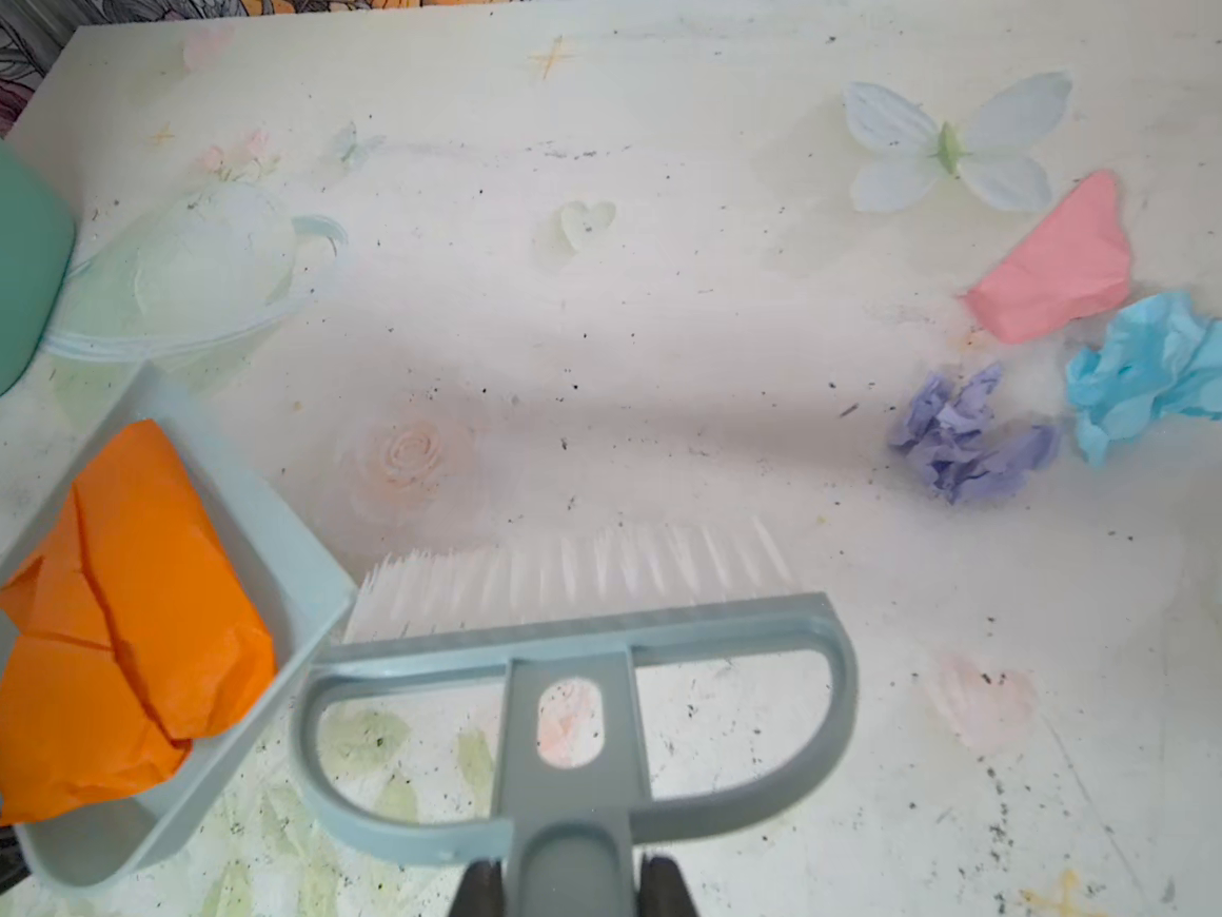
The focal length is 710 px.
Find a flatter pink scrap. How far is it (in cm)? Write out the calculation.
Pixel: (1055, 258)
Opposite edges: (1001, 341), (1120, 225)
Size in pixels = √((1120 − 1001)² + (341 − 225)²) = 166 px
Actual size ≈ 7.0 cm
Distance from the camera = focal length × actual size / size in pixels = 710 × 7.0 / 166 = 29.9 cm
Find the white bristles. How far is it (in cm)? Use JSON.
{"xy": [568, 563], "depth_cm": 14.2}
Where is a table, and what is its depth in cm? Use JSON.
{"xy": [673, 264], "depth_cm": 37.6}
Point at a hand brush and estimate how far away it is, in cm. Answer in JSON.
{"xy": [568, 636], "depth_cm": 11.8}
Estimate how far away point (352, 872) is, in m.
0.309
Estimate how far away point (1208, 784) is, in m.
0.237
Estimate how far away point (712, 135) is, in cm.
40.0
